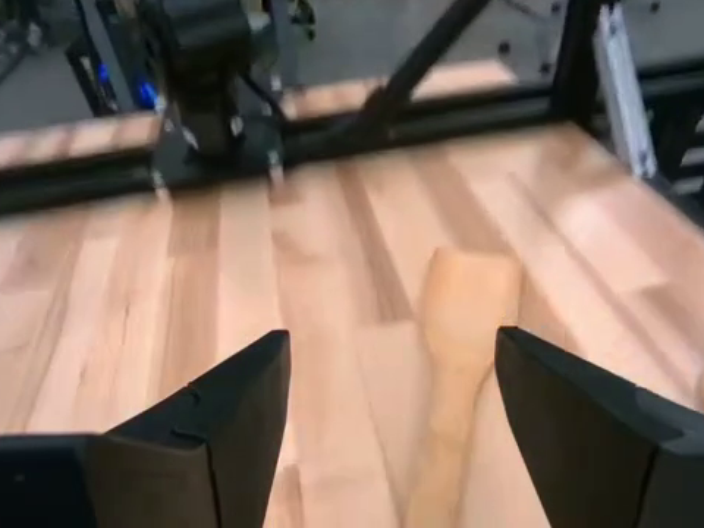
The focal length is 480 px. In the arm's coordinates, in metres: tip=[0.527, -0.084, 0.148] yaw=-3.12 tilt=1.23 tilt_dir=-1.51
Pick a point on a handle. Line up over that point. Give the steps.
Handle: at (430, 440)
Where the gripper would land: below the picture
Error right in the picture ≈ 0.014 m
Error up in the picture ≈ 0.065 m
Picture right, in the arm's axes = (cos(yaw), sin(yaw)) = (cos(-3.12), sin(-3.12)) = (-1.000, -0.022)
Picture up, in the arm's axes = (-sin(yaw), cos(yaw)) = (0.022, -1.000)
Move = error right · picture right + error up · picture up = 0.014 · (-1.000, -0.022) + 0.065 · (0.022, -1.000) = (-0.013, -0.065) m
Goal = tip + move = (0.527, -0.084) + (-0.013, -0.065) = (0.514, -0.149) m
Distance to move = √((-0.013)² + (-0.065)²) = 0.066 m
Lined up before the move (within 0.02 m)? 0.066 ≥ 0.02, so no
